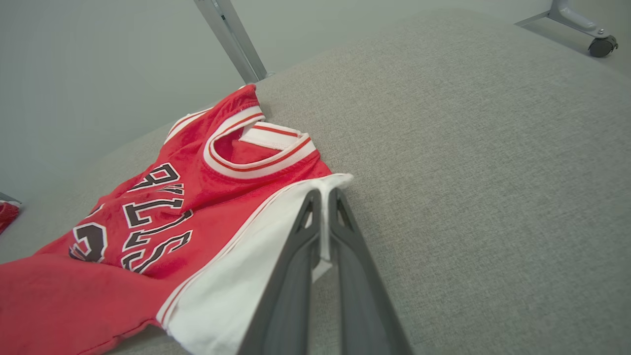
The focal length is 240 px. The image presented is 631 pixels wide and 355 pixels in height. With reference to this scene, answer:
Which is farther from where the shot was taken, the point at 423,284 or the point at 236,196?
the point at 236,196

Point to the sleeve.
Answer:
(236, 276)

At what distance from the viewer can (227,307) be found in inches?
4.83

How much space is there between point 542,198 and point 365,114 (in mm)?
169

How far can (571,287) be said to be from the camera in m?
0.135

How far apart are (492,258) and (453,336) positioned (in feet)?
0.182

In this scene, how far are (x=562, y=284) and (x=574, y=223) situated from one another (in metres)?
0.043

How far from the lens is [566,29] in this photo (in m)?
0.738

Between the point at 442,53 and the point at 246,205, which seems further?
the point at 442,53

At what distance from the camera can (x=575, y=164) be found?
172 mm

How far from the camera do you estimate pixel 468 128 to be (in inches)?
8.62

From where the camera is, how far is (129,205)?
25.0 centimetres

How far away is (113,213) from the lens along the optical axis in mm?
245

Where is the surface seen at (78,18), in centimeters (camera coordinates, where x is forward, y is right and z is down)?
(52.8, -55.7, -37.0)

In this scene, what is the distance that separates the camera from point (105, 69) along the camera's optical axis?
616 mm

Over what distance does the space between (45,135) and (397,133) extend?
1.016 metres

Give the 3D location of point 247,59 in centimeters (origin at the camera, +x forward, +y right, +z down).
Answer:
(68.5, -19.7, -33.3)

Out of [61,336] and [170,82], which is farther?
[170,82]
